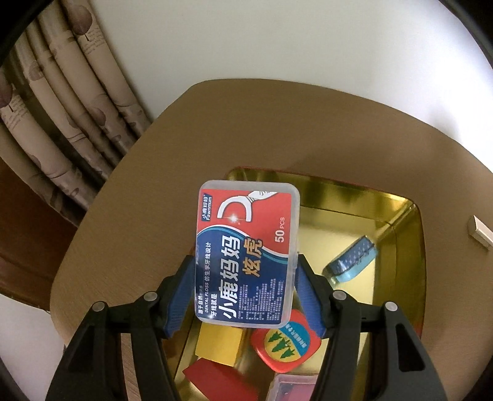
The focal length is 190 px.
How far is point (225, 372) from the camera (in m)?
0.11
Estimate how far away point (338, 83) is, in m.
0.29
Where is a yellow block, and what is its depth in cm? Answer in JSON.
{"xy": [219, 345], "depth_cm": 11.2}
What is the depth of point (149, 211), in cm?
22.5
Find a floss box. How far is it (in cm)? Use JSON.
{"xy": [246, 256], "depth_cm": 10.5}
